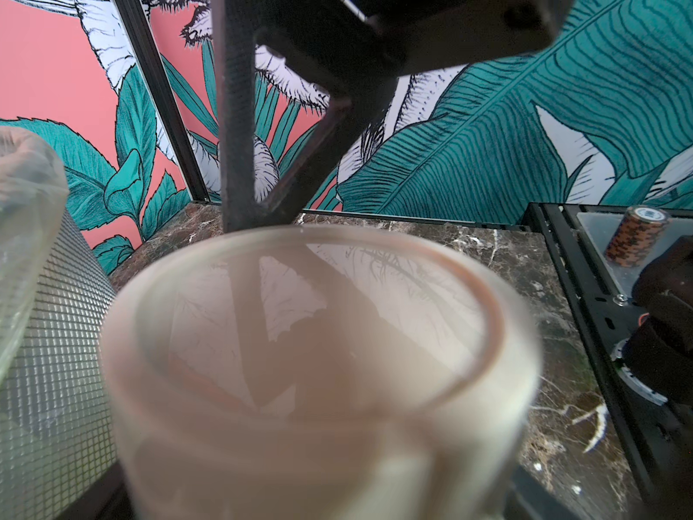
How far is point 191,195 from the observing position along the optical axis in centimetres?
71.0

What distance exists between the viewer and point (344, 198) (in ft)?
2.116

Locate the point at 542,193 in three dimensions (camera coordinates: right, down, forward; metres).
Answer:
(0.337, -0.111, 0.549)

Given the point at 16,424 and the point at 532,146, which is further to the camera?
the point at 532,146

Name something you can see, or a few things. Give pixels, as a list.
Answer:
- squat clear jar (324, 383)

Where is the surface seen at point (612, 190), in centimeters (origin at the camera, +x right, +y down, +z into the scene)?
(42.8, -10.7, 52.5)

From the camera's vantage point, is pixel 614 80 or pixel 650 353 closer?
pixel 650 353

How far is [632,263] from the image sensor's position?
43.2 centimetres

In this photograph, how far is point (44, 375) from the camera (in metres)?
0.130

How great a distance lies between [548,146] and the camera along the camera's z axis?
1.646 feet

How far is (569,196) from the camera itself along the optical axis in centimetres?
54.4

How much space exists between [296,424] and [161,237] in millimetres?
643

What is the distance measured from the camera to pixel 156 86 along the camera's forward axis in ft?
1.850

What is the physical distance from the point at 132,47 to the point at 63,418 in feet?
2.171

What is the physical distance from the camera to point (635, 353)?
0.311m

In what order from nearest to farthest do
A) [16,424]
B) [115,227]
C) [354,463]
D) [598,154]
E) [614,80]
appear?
[354,463], [16,424], [614,80], [598,154], [115,227]

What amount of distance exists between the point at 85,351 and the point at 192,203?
62.1 centimetres

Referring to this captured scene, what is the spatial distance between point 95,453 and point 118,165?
55.3 cm
